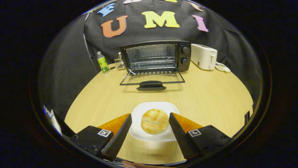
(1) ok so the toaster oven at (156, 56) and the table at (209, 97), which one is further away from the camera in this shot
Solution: The toaster oven.
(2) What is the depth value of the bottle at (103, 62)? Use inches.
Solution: 17.6 inches.
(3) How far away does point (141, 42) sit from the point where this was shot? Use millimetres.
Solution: 288 millimetres.
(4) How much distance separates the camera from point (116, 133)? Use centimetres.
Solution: 7.3 centimetres.
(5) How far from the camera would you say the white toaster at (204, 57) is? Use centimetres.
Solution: 31.9 centimetres.
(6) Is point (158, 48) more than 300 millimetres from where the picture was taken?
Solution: Yes.
